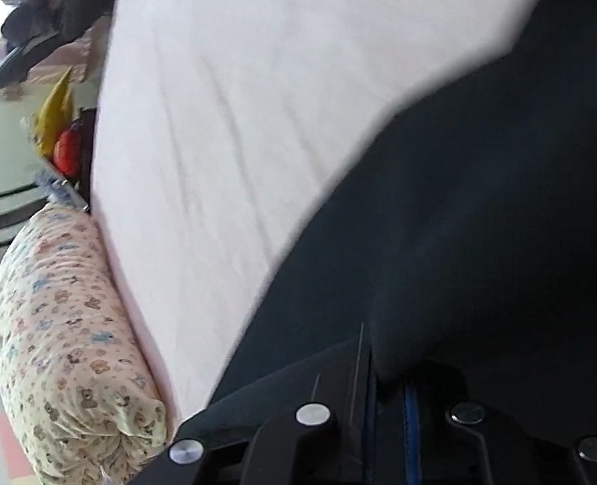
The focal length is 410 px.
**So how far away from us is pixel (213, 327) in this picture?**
49 cm.

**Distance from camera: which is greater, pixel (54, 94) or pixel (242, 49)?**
Pixel (54, 94).

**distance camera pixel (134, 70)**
68 cm.

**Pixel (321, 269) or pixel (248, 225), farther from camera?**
Pixel (248, 225).

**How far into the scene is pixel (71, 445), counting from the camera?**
63 cm.

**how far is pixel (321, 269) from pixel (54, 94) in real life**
195 cm.

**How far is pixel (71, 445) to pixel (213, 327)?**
47 cm.

